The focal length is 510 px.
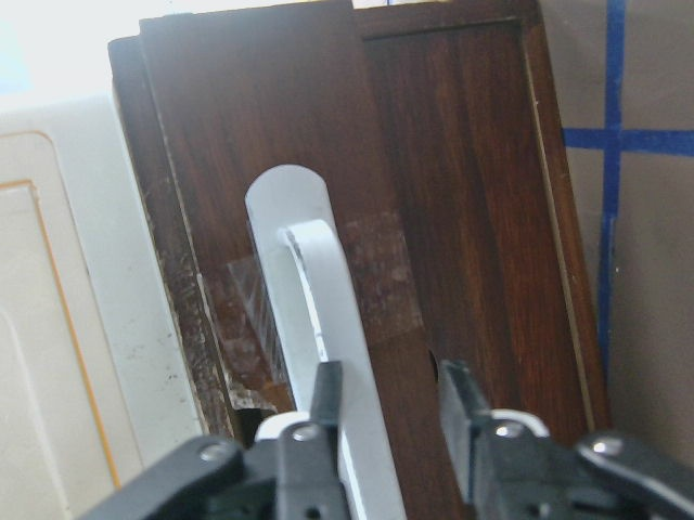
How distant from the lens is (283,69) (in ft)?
0.653

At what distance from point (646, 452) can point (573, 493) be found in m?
0.020

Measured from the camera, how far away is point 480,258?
249 millimetres

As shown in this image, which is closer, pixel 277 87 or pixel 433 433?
pixel 277 87

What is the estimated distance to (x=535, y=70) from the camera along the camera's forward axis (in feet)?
0.825

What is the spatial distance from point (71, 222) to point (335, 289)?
11.9cm

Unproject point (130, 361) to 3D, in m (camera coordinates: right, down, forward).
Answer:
(-0.095, 0.044, 0.214)

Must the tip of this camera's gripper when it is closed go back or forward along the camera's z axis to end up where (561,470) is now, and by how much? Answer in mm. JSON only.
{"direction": "back", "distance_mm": 61}

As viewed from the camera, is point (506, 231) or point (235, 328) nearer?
point (235, 328)

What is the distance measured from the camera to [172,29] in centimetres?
18.8

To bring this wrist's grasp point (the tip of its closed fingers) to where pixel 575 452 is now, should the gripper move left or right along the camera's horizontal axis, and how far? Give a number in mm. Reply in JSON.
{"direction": "right", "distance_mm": 36}

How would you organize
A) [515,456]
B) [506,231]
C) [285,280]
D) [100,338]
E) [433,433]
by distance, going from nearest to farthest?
[515,456] → [285,280] → [100,338] → [433,433] → [506,231]

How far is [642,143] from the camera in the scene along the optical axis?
0.215 meters

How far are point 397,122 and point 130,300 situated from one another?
141 millimetres

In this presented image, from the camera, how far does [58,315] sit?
207 mm

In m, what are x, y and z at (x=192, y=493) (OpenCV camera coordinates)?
(-0.030, 0.043, 0.092)

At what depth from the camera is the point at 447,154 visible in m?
0.242

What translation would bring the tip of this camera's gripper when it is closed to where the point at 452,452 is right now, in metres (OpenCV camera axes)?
(0.015, 0.015, -0.021)

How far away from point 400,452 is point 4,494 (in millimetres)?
164

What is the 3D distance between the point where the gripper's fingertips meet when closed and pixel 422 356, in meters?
0.066

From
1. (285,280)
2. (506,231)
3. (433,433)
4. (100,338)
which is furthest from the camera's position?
(506,231)

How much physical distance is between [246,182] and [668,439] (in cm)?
23.1

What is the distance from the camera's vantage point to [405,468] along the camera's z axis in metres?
0.230

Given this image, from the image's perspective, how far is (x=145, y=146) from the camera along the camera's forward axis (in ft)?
0.676

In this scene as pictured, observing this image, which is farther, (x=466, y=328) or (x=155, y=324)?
(x=466, y=328)

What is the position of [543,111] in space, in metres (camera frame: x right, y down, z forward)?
(0.094, -0.073, 0.253)

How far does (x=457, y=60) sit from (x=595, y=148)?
0.078 m
